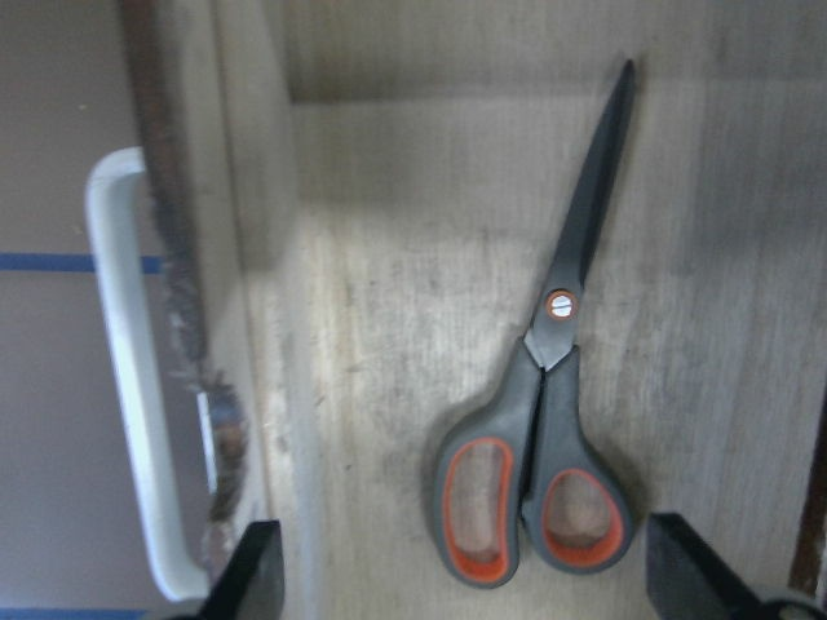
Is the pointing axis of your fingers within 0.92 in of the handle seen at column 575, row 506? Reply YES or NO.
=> NO
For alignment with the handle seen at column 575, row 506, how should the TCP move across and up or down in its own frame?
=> right 2.0 in, down 1.1 in
